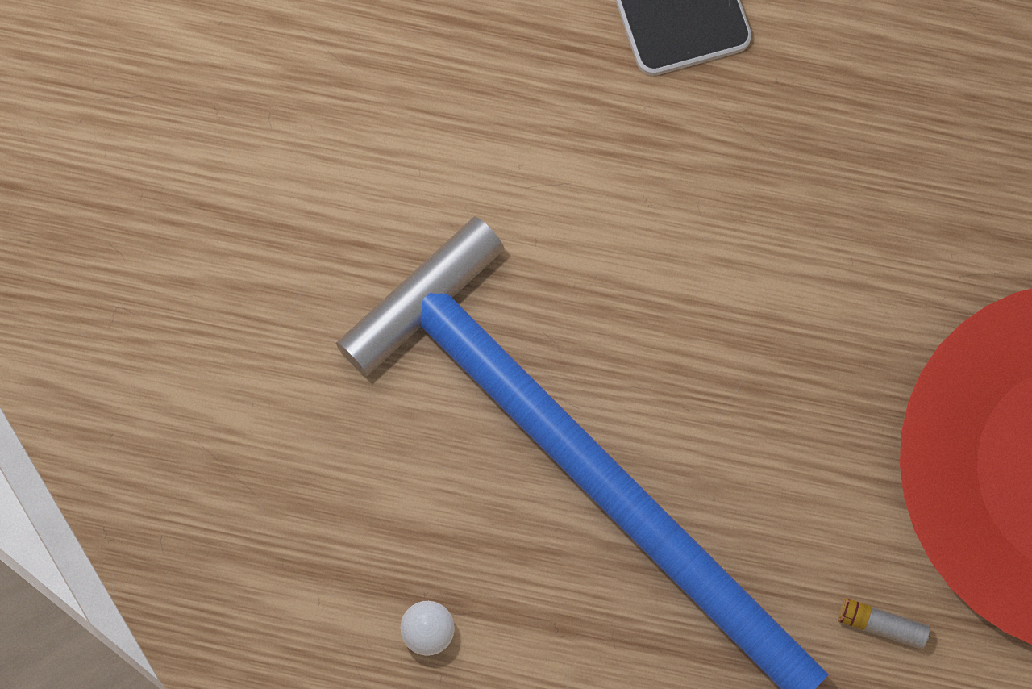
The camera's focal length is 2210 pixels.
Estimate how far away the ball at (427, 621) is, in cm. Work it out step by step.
True span: about 2.9 cm
Opposite edges: (427, 601), (427, 654)
Span in the image = 654 - 601 = 53 px
Distance from the camera = focal length * true span / span in the image = 2210 * 2.9 / 53 = 120.9 cm
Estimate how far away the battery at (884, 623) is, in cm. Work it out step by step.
True span: about 5.2 cm
Opposite edges: (840, 609), (929, 638)
Span in the image = sqrt((929 - 840)^2 + (638 - 609)^2) = 94 px
Distance from the camera = focal length * true span / span in the image = 2210 * 5.2 / 94 = 122.3 cm
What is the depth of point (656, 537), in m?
1.240
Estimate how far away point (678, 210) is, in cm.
131.7
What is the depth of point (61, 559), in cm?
124.7
